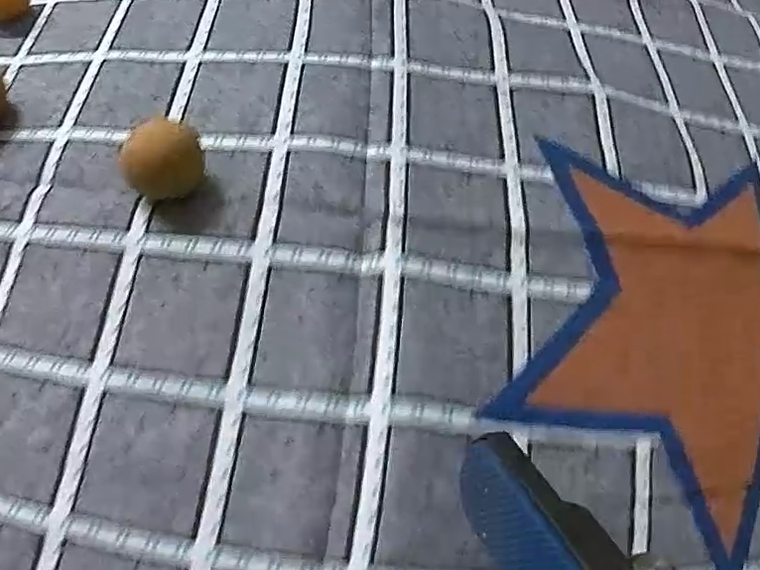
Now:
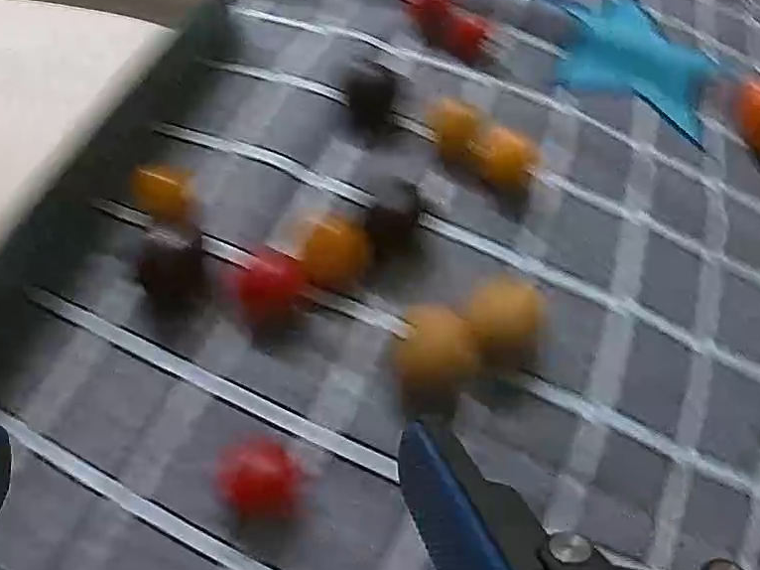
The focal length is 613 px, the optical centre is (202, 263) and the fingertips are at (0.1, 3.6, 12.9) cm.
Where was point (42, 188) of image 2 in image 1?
out of view
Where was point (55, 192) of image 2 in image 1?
out of view
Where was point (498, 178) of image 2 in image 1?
[4, 15]
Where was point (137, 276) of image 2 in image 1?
out of view
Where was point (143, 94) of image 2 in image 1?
out of view
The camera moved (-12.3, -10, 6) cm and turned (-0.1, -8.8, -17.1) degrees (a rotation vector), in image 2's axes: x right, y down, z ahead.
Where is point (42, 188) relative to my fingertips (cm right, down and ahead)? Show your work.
Same point in image 1: out of view, so can't triangulate
Depth by eye ~ 18.6 cm
Right of the camera ~ -5.0 cm
Down from the camera ~ -2.4 cm
From the fingertips = (right, down, depth) - fingertips = (-5.0, -2.4, 18.6) - (0.1, 3.6, 12.9) = (-5.1, -6.0, 5.7) cm
Between the fingers? no
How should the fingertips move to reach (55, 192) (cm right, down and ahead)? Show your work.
Same point in image 1: out of view, so can't triangulate
Depth by eye ~ 19.2 cm
Right of the camera = (x - centre x) * depth / focal length = (55 - 202) * 19.2 / 613 = -4.6 cm
Down from the camera = (y - centre y) * depth / focal length = (192 - 263) * 19.2 / 613 = -2.2 cm
From the fingertips = (right, down, depth) - fingertips = (-4.6, -2.2, 19.2) - (0.1, 3.6, 12.9) = (-4.7, -5.8, 6.3) cm
Between the fingers? no
